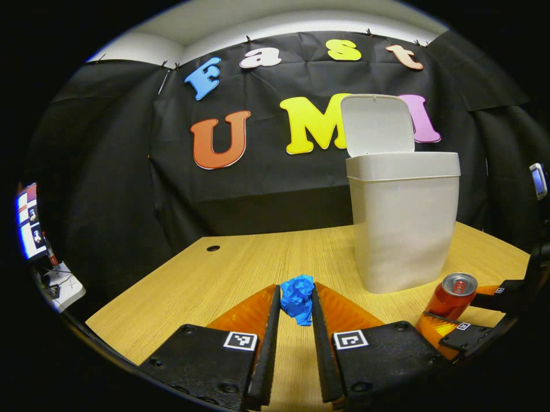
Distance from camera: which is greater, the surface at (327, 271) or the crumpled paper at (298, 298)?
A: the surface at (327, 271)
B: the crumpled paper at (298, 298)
A
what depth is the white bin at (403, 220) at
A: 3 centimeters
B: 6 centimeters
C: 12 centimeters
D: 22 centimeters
D
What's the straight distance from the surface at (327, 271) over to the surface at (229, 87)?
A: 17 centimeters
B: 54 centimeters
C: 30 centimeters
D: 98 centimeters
D
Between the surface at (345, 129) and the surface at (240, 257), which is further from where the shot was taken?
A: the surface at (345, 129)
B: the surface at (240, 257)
B
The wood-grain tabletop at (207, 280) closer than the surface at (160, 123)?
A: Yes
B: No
A
